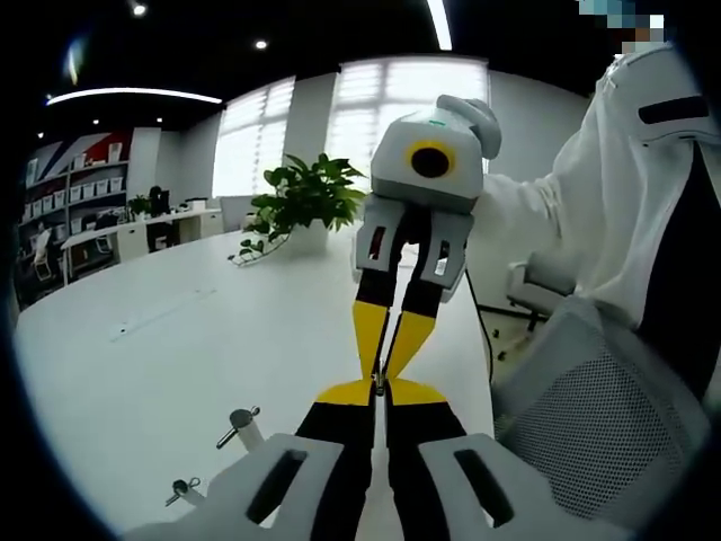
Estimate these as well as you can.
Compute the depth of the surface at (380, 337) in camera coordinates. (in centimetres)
13.4 cm.
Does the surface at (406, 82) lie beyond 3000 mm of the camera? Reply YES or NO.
NO.
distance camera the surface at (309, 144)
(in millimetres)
2449 mm.
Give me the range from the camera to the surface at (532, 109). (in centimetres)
158.9 cm.
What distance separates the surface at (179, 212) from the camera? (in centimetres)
244.6 cm.
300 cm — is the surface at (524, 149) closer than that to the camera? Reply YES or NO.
YES.
